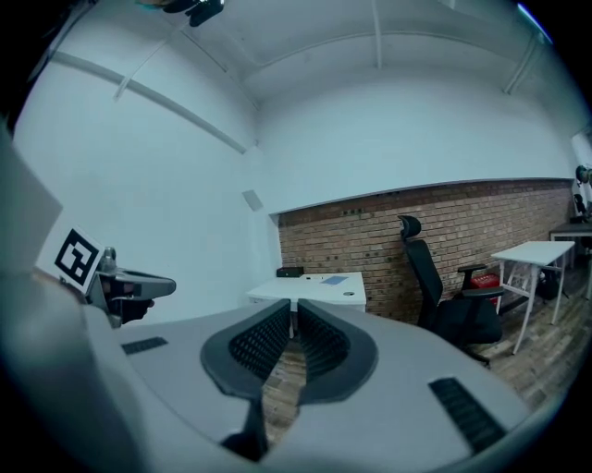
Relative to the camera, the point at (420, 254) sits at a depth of 0.76 meters.
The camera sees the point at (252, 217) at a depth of 1.44 meters.
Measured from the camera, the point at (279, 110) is 1.44 meters away.
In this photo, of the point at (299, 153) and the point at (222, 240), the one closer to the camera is the point at (222, 240).
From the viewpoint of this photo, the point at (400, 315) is 1.00 meters away.
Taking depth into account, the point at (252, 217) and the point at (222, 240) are 0.47 meters apart.
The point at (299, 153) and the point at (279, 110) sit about 0.81 meters from each other.
